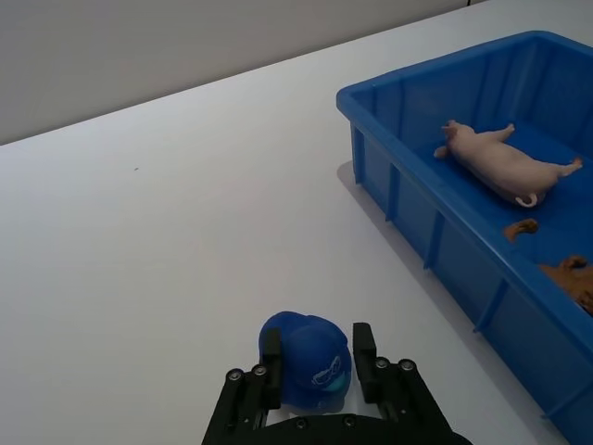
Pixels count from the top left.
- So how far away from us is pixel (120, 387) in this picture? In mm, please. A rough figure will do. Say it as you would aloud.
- One hundred eighty-eight millimetres
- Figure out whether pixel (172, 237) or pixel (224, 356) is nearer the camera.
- Pixel (224, 356)
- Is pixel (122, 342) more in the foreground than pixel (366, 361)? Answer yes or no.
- No
